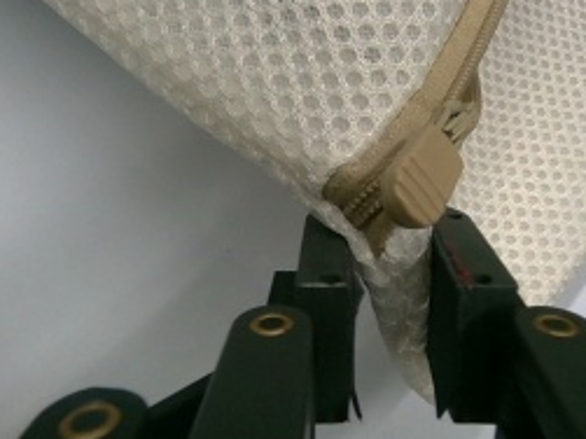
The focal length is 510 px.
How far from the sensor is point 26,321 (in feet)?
0.436

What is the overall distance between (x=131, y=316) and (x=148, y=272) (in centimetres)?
1.3

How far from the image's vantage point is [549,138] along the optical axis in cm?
13.7

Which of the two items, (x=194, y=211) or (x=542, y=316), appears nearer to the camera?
(x=542, y=316)

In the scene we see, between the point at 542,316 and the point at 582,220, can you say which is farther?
the point at 582,220

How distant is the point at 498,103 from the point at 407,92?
0.209 feet

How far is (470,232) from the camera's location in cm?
8.9

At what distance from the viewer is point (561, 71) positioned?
0.147 metres

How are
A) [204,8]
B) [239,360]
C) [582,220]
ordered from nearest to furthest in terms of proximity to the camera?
[239,360] → [204,8] → [582,220]

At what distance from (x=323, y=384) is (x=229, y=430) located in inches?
1.02

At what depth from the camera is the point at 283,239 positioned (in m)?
0.153

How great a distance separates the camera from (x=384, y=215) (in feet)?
0.284

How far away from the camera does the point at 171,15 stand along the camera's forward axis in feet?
0.281

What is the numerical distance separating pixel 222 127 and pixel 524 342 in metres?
0.059

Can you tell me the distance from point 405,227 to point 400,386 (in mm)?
74

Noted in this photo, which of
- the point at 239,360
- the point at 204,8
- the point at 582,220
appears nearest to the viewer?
the point at 239,360

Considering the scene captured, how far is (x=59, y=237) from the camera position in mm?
142

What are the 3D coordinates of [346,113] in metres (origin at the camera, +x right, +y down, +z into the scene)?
(0.009, -0.018, 0.084)

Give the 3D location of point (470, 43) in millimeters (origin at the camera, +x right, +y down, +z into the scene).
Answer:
(32, -32, 89)

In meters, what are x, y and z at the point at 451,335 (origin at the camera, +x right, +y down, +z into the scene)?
(0.024, 0.018, 0.075)

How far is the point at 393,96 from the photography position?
8.5 centimetres
